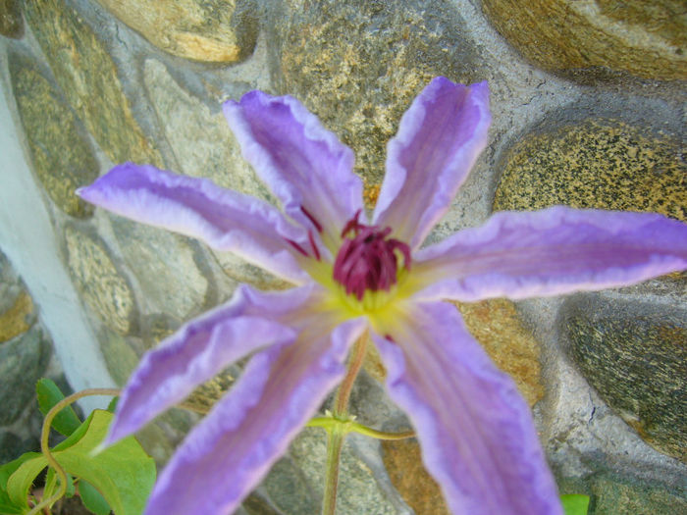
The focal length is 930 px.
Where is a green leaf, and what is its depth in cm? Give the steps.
Position in the image: (35, 466)
Endpoints: (8, 493), (92, 415)
Size in the image = sqrt((92 - 8)^2 + (493 - 415)^2) = 115 px
True size: about 3.8 cm
Depth = focal length * true size / size in the image = 930 * 3.8 / 115 = 30.7 cm
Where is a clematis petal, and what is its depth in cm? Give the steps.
Position in the image: (202, 214)
Endpoints: (98, 179), (304, 245)
Size in the image = sqrt((304 - 98)^2 + (245 - 179)^2) = 216 px
True size: about 4.9 cm
Depth = focal length * true size / size in the image = 930 * 4.9 / 216 = 21.1 cm
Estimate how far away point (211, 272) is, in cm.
35.9
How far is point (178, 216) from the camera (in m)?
0.205
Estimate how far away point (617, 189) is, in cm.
24.1
